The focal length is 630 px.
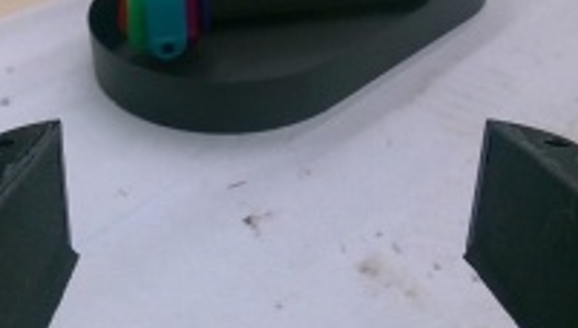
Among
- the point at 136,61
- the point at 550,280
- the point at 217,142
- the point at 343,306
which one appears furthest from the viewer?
the point at 136,61

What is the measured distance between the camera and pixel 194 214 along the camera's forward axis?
0.855 feet

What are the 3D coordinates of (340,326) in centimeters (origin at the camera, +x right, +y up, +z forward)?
(1.7, -5.6, 22.2)

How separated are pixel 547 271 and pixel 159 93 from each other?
228mm

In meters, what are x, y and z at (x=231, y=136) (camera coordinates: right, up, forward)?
(-0.029, 0.013, 0.303)

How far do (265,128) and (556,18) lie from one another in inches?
8.80

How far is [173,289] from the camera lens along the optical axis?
0.230 meters

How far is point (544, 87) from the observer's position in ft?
1.154

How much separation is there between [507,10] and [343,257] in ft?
0.831

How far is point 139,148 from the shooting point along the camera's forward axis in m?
0.292

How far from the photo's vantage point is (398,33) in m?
0.344

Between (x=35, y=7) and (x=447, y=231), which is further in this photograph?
(x=35, y=7)

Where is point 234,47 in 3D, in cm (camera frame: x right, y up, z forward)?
(-3.4, 7.0, 37.1)

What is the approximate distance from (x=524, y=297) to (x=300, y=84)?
0.212m

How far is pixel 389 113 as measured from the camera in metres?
0.325

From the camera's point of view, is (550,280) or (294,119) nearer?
(550,280)

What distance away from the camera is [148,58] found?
1.165ft

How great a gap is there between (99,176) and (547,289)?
22.0 centimetres

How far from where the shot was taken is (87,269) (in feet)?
0.765

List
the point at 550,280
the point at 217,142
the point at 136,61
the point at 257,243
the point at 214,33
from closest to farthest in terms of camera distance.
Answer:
the point at 550,280 → the point at 257,243 → the point at 217,142 → the point at 136,61 → the point at 214,33

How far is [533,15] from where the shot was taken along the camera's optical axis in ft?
1.377

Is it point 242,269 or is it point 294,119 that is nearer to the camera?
point 242,269

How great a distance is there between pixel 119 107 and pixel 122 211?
0.078m
